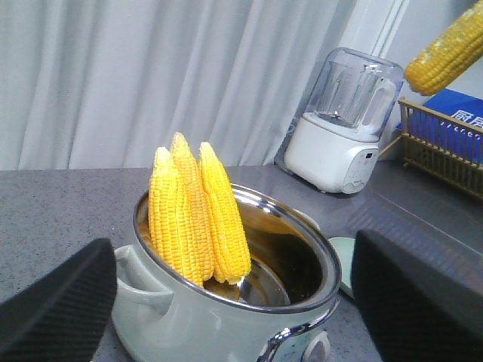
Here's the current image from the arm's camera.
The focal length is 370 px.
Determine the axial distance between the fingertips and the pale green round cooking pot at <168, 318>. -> About 151 mm along the axis.
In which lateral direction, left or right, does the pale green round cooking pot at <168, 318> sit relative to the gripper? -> I'm going with left.
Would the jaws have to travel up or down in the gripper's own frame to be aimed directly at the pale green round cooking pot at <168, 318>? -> Shift down.
